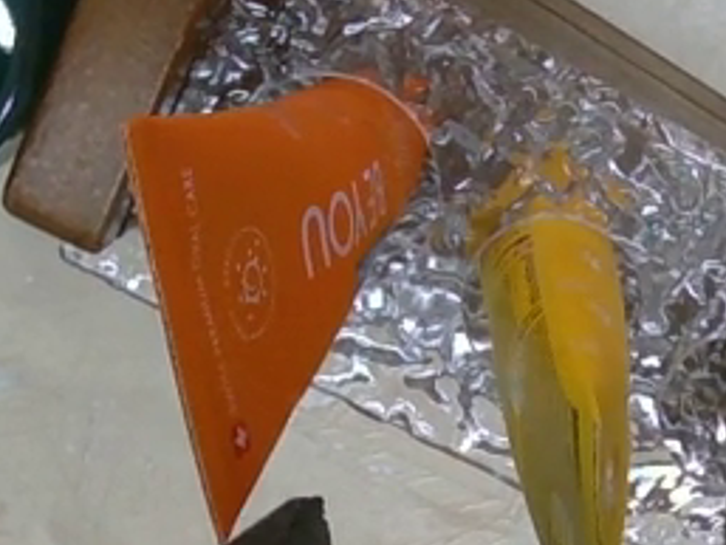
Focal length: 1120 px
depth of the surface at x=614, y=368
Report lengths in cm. 14.8
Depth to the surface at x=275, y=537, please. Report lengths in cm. 12.5
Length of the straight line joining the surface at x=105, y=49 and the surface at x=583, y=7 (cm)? 12.0
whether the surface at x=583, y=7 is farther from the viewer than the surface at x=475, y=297 yes
